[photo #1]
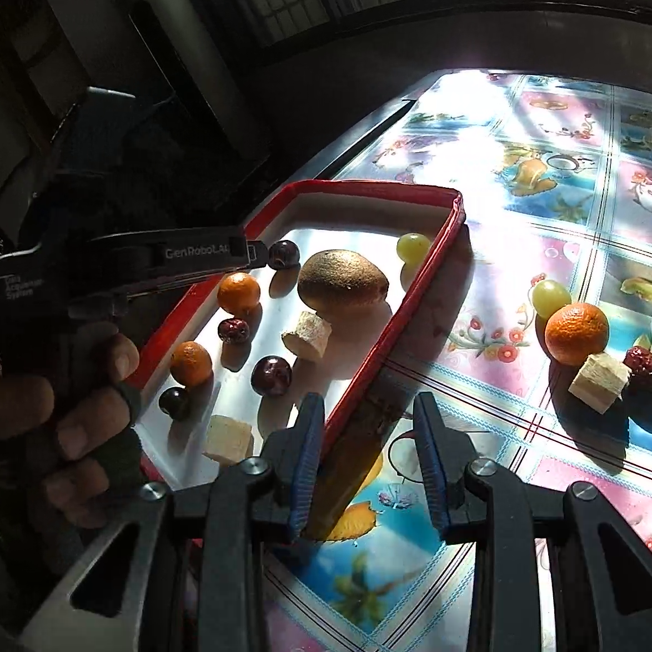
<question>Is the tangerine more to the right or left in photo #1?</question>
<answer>Right</answer>
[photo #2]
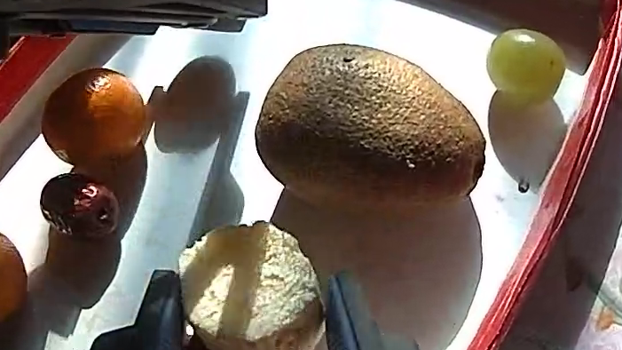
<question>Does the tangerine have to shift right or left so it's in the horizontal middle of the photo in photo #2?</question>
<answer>Right</answer>
